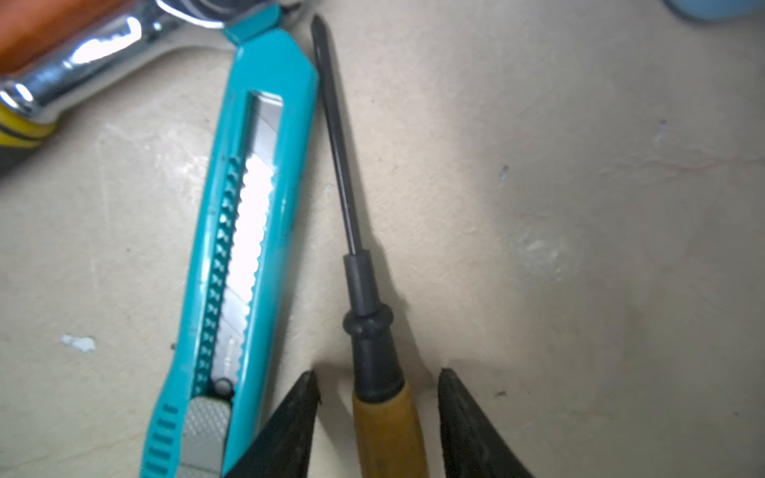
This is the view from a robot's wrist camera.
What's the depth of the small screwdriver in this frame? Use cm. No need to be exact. Roughly 8 cm
